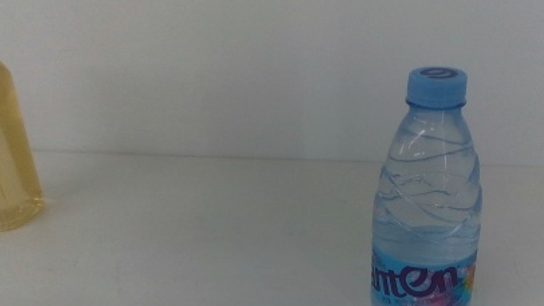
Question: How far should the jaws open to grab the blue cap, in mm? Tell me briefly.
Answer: Around 30 millimeters across.

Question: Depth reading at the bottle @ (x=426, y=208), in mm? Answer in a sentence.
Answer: I'd estimate 341 millimeters.

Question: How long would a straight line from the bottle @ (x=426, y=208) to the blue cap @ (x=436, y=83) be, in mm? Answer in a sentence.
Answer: That's roughly 69 millimeters.

